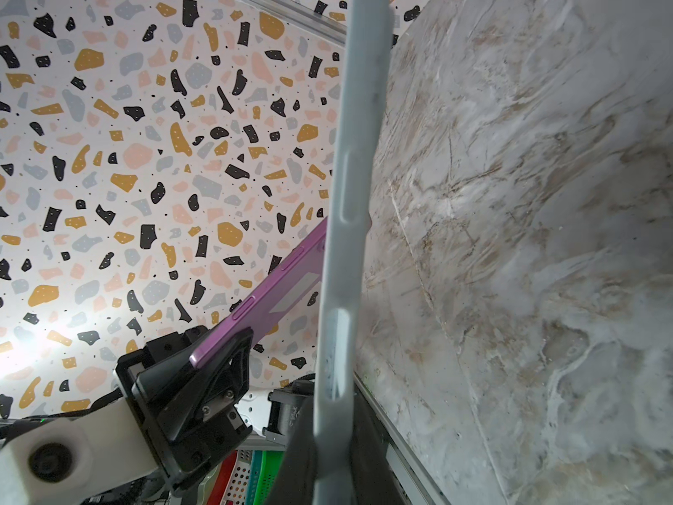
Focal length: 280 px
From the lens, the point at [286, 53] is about 725mm away.
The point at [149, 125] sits 667mm from the camera.
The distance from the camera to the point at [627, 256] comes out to 193mm.
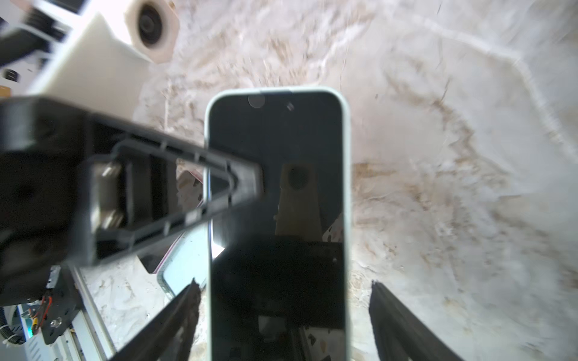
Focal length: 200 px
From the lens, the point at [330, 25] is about 356mm away.
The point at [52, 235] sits 85mm from the camera.
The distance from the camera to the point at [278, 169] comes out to 102mm.
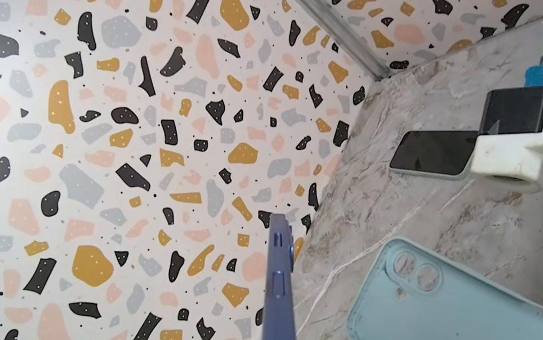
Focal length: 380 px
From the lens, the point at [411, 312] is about 222mm away.
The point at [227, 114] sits 734mm from the camera.
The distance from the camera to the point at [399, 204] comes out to 595mm.
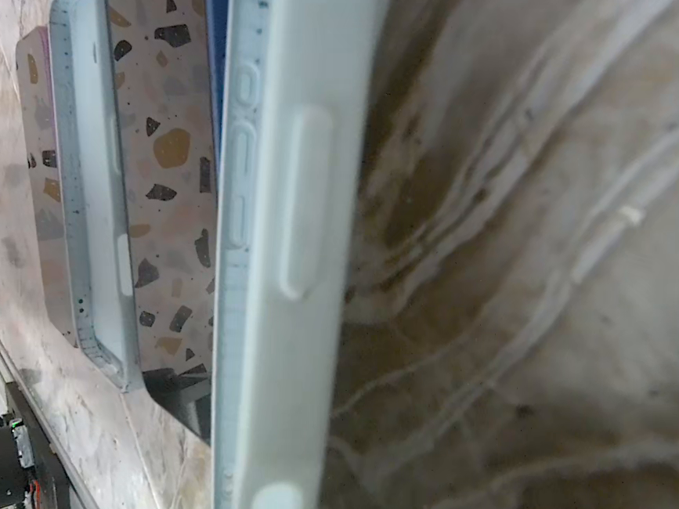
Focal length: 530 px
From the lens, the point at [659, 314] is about 71mm away.
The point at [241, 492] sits 59mm from the camera.
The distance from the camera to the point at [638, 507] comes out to 73mm.
